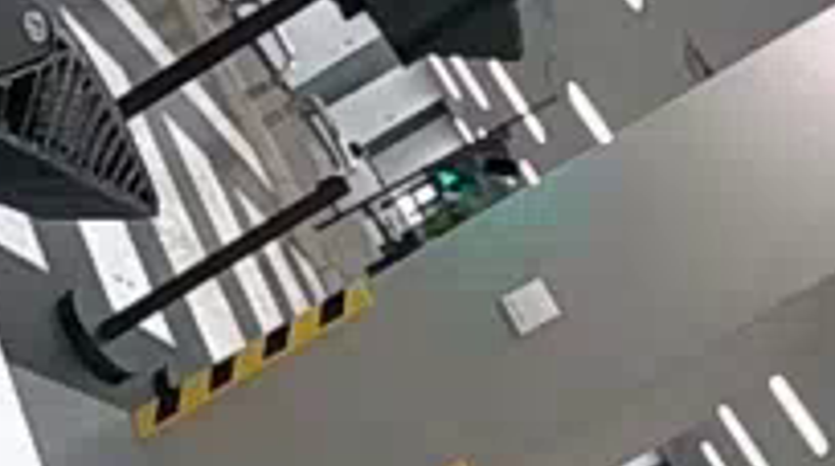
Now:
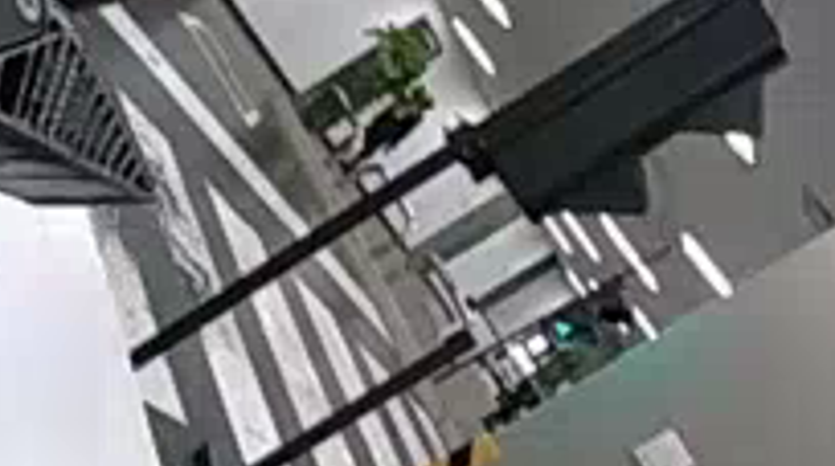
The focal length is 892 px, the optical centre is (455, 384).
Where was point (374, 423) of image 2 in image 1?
[251, 269]
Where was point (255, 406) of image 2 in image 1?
[123, 253]
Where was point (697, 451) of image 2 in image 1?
[563, 300]
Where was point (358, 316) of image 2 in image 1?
[235, 160]
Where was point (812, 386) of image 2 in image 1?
[673, 238]
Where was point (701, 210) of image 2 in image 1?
[586, 59]
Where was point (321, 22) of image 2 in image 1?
out of view
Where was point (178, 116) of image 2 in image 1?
out of view
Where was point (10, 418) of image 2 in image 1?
out of view
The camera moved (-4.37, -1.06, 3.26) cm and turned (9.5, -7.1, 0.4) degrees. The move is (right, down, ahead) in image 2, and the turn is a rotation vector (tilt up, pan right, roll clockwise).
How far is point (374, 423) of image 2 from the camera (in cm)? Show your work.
Match in image 1: (251, 269)
Lens distortion: small
With the camera's turn undone = (251, 269) rotated by (-9.5, 7.1, -0.4) degrees = (366, 420)
Shift in x = 366 − 374 = -8 px, too small to triangulate
Depth by eye ≈ 524.5 cm
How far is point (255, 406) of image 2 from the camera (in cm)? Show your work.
Match in image 1: (123, 253)
Lens distortion: small
With the camera's turn undone = (123, 253) rotated by (-9.5, 7.1, -0.4) degrees = (246, 406)
Shift in x = 246 − 255 = -9 px, too small to triangulate
Depth by eye ≈ 346.8 cm
